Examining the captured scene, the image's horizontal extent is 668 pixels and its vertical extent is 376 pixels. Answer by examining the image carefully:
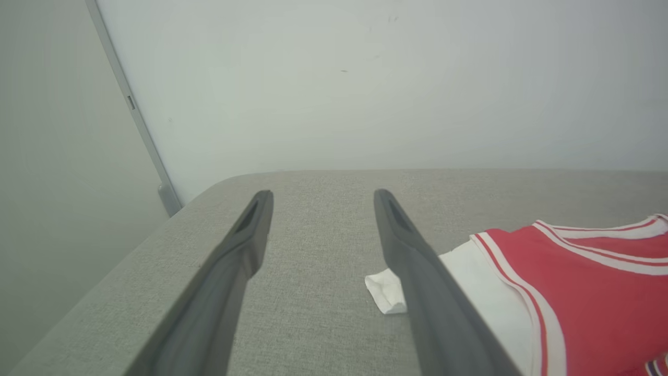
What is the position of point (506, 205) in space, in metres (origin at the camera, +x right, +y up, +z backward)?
(0.227, -0.033, -0.329)

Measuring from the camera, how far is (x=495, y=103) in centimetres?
55.9

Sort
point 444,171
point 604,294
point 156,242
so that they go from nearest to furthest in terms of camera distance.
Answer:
point 604,294
point 156,242
point 444,171

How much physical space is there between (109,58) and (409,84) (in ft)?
2.51

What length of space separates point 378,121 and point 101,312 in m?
0.59

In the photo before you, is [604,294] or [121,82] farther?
[121,82]

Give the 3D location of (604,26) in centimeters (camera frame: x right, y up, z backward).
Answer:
(52.7, 29.9, -45.6)

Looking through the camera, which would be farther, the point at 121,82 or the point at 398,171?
the point at 121,82

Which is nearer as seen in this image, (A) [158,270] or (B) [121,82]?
(A) [158,270]

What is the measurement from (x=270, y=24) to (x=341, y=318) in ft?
1.99

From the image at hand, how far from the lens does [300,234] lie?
32.4 cm

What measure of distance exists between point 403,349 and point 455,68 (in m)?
0.55

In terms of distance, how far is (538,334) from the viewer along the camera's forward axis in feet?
0.60

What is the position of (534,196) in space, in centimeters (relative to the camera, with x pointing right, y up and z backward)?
(27.5, -2.2, -34.1)

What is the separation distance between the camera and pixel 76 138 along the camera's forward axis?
0.57 m

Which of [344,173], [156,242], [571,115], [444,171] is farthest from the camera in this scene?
[571,115]

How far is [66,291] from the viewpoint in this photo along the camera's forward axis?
21.66 inches

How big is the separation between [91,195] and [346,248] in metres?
0.69

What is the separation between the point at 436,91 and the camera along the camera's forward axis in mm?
571

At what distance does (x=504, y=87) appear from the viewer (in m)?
0.54

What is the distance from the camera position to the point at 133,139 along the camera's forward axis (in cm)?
71.9

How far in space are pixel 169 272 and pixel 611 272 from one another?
0.46 metres

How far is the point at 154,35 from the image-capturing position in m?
0.62
